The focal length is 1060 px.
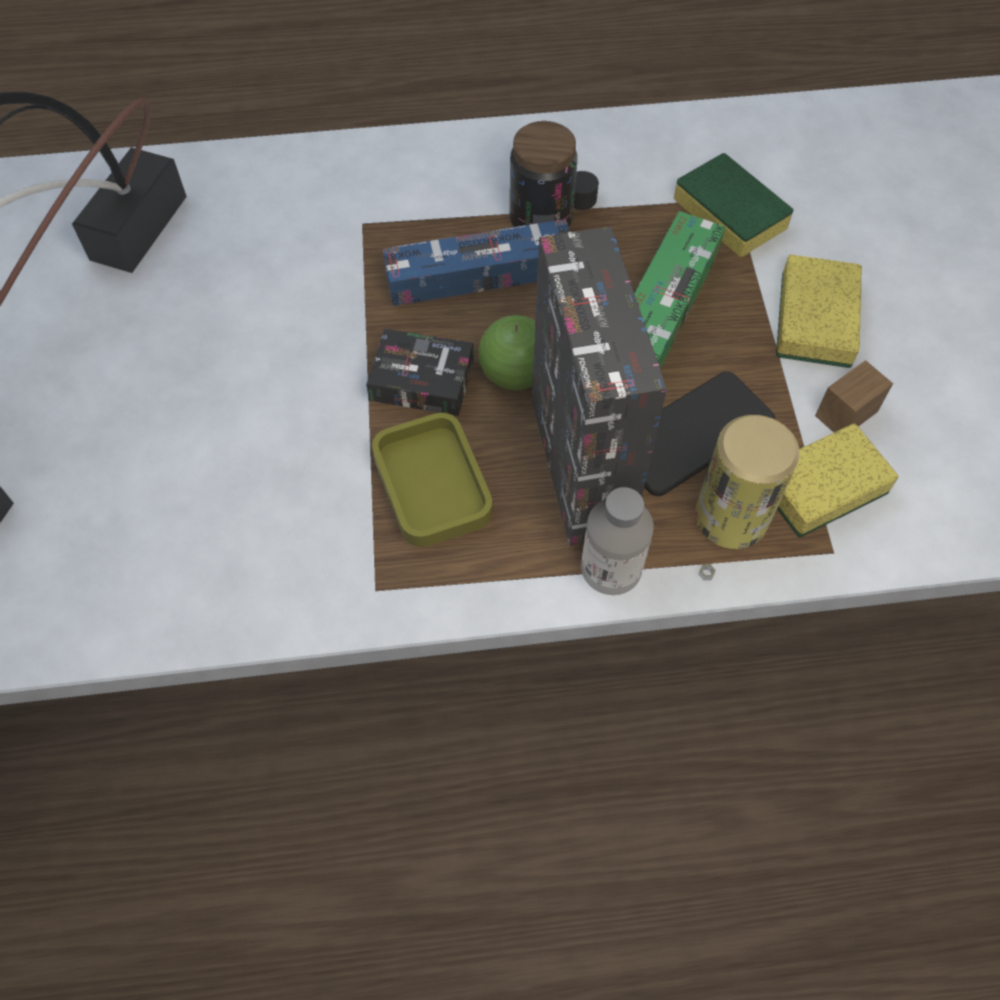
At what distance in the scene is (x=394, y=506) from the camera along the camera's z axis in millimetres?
942

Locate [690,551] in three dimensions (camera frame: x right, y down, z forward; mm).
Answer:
(170, 46, 943)

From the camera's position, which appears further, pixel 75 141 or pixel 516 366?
pixel 75 141

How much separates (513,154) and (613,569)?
450mm

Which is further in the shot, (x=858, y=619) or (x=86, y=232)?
(x=858, y=619)

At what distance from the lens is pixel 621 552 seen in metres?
0.852

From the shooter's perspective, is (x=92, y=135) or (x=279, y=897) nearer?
(x=92, y=135)

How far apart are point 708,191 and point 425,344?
1.177 ft

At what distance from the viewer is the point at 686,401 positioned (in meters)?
1.014

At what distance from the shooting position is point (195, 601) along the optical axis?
0.918m

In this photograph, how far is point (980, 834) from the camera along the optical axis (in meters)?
1.586

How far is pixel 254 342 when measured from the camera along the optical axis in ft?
3.479

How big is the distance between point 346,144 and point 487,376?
0.381 metres

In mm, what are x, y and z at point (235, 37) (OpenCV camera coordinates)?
(-627, -1096, 2506)

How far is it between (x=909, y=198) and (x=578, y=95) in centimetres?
140.3

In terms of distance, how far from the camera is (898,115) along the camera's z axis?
4.030 feet

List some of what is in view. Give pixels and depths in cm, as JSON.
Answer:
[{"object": "tray", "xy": [432, 479], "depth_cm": 97.6}, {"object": "can", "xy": [746, 481], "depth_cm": 84.3}]

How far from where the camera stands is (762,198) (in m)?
1.120
